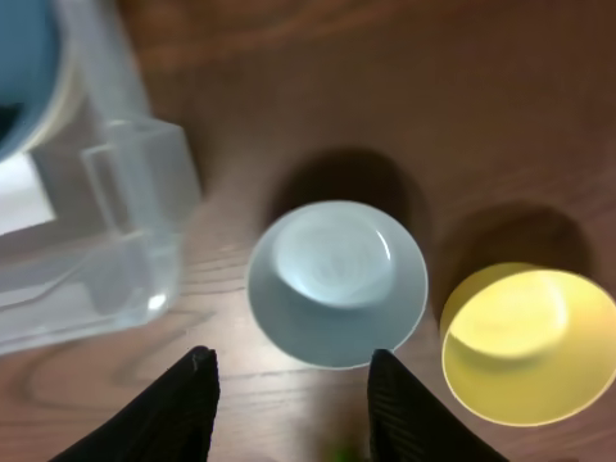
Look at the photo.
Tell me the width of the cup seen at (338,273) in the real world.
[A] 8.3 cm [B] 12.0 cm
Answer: [B] 12.0 cm
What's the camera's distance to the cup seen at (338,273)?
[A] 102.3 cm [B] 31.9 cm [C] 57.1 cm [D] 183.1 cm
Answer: [B] 31.9 cm
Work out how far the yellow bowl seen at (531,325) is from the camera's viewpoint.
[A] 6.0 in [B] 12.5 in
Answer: [B] 12.5 in
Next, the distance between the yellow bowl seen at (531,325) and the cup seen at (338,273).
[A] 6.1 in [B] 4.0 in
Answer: [A] 6.1 in
